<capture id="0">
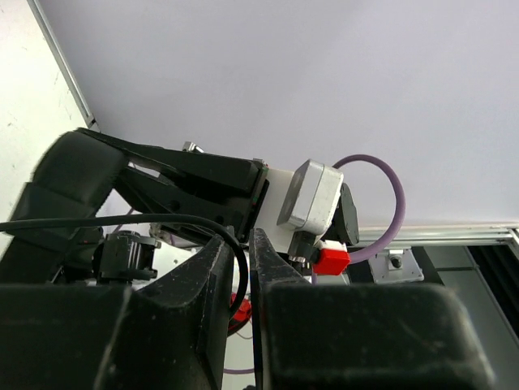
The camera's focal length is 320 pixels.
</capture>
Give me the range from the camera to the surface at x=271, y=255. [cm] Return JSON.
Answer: {"result_cm": 10.5}
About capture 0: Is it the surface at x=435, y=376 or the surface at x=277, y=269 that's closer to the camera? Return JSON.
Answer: {"result": "surface at x=435, y=376"}
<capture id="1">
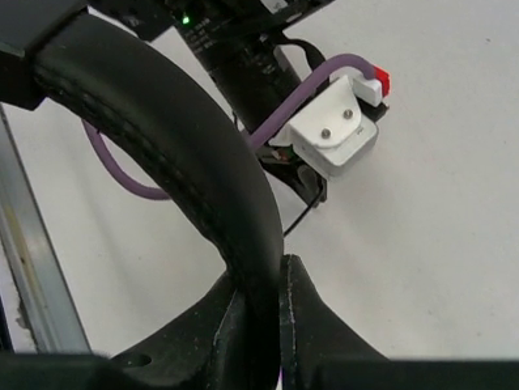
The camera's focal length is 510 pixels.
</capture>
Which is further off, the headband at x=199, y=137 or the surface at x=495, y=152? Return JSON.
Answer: {"result": "surface at x=495, y=152"}
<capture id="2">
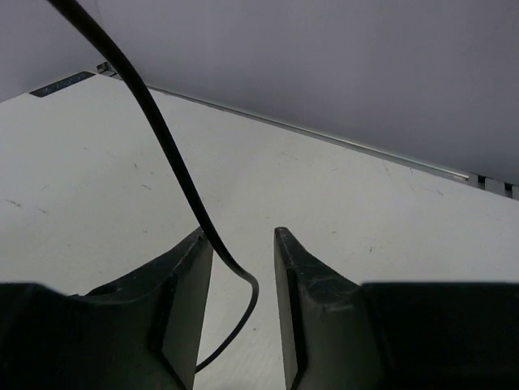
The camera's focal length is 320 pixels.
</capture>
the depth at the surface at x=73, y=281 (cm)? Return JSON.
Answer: {"result_cm": 26.5}
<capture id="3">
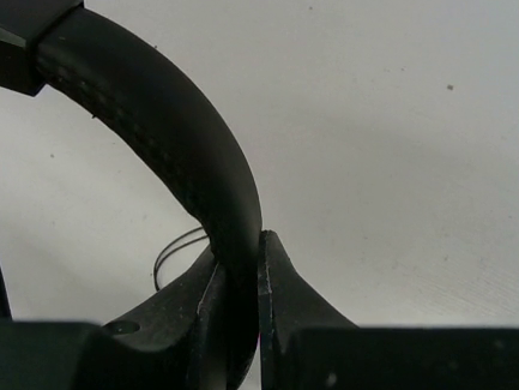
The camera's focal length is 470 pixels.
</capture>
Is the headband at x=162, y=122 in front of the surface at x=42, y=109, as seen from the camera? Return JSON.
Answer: {"result": true}
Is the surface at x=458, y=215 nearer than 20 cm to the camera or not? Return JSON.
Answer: {"result": false}
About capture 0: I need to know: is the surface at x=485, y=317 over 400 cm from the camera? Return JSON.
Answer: {"result": false}
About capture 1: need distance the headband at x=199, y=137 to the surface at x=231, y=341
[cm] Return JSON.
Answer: {"result_cm": 3.6}
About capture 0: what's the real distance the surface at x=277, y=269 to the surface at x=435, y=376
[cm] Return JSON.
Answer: {"result_cm": 6.4}
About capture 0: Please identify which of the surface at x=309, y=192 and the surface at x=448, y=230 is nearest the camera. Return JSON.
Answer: {"result": "surface at x=309, y=192"}
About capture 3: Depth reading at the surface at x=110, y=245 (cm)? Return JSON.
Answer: {"result_cm": 57.9}
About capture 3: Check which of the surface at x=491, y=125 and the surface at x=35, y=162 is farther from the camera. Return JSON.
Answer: {"result": "surface at x=35, y=162"}
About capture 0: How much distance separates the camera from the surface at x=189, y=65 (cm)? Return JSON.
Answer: {"result_cm": 58.3}
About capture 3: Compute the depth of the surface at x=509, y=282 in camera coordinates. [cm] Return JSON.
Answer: {"result_cm": 40.6}
